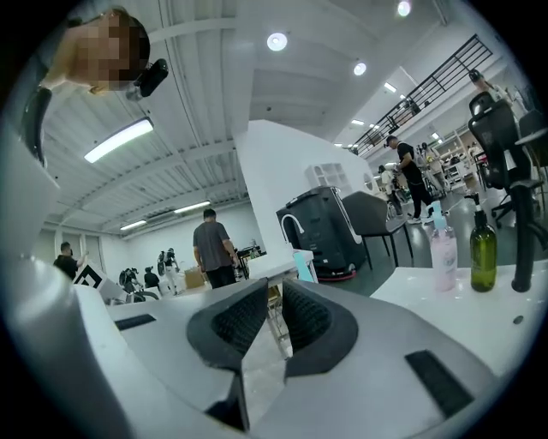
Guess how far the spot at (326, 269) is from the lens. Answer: 128.2 centimeters
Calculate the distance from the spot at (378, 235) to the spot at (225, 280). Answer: 181.0 centimeters
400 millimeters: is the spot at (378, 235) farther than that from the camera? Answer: yes
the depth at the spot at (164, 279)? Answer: 348.6 centimeters
